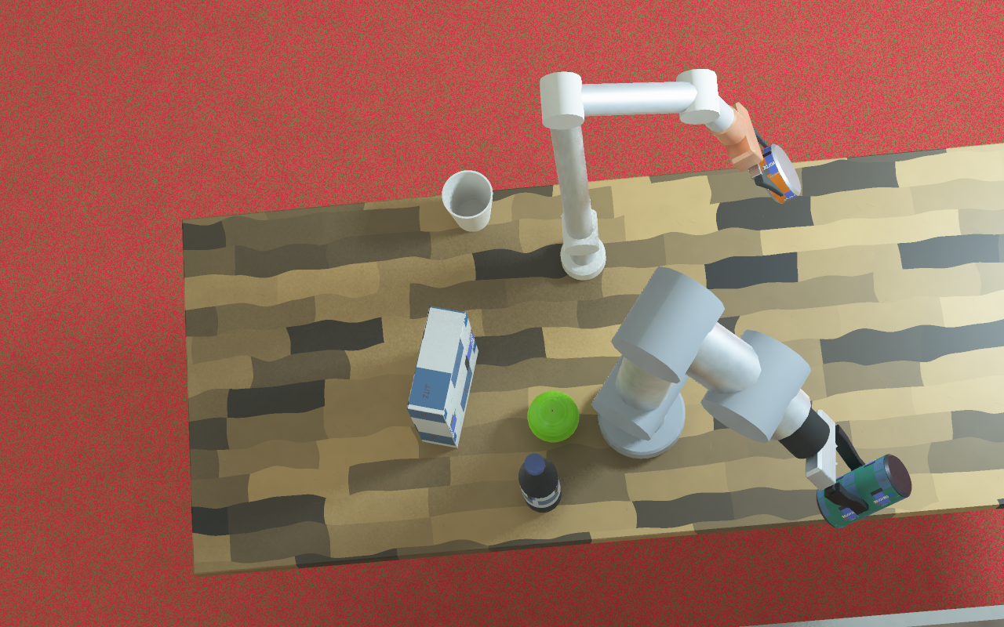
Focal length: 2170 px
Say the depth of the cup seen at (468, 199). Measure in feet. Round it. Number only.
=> 12
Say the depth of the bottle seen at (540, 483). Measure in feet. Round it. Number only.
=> 11
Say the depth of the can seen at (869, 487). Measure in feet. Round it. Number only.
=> 10
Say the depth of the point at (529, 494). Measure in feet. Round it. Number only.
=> 11
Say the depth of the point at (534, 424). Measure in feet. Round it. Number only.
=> 11
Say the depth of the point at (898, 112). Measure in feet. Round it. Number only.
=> 14
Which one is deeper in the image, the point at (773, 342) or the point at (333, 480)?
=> point at (333, 480)
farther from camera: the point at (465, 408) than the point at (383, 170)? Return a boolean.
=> false
